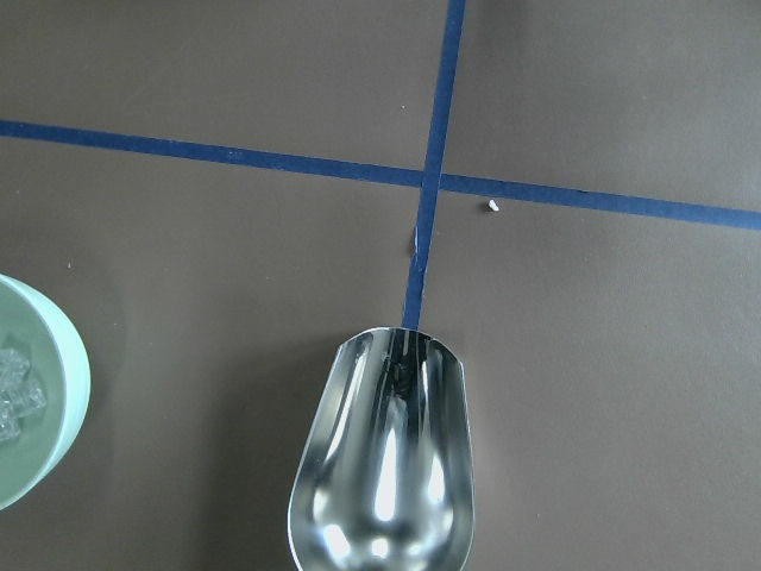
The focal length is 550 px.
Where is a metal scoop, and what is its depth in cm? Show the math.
Position in the image: (382, 496)
Edge pixels: (304, 449), (470, 449)
Apparent span = 470 - 304 = 166 px
True span ≈ 9.2 cm
Distance from the camera = focal length · true span / apparent span = 550 · 9.2 / 166 = 30.5 cm
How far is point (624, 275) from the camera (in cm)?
32.0
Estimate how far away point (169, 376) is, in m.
0.34
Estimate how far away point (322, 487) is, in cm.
29.7
